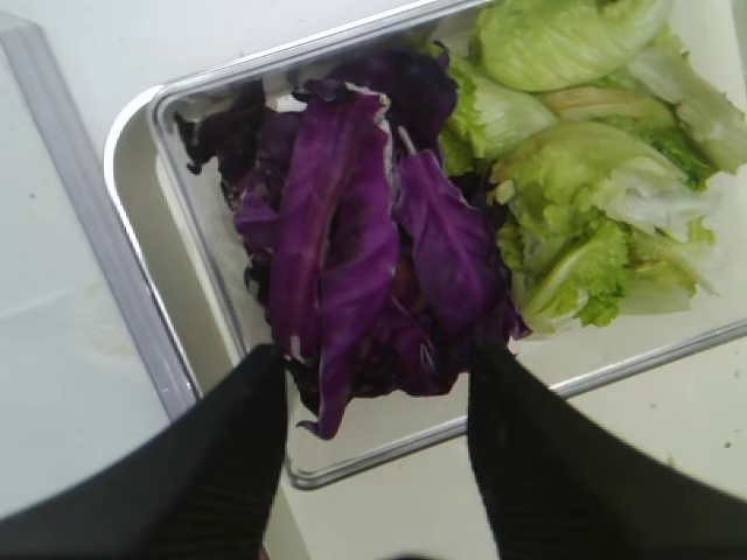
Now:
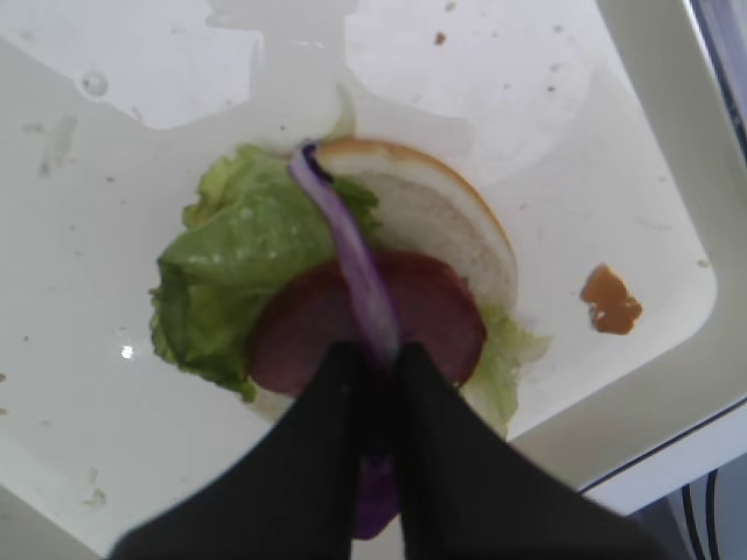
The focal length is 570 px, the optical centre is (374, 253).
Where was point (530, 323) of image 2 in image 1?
out of view
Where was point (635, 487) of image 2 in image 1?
out of view
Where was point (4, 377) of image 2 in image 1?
out of view
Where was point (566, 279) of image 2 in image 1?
out of view
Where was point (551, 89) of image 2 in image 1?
out of view
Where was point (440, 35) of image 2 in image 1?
[729, 442]
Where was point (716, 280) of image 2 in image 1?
out of view
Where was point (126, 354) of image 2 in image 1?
out of view
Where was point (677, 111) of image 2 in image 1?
out of view
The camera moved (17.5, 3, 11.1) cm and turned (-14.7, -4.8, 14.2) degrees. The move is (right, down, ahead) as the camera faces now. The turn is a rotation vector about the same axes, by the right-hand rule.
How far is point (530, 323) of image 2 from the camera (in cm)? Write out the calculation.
Match in image 1: out of view, so can't triangulate
Depth ≈ 18.6 cm
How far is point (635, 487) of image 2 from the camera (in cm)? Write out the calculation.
Match in image 1: out of view, so can't triangulate
Depth ≈ 22.9 cm
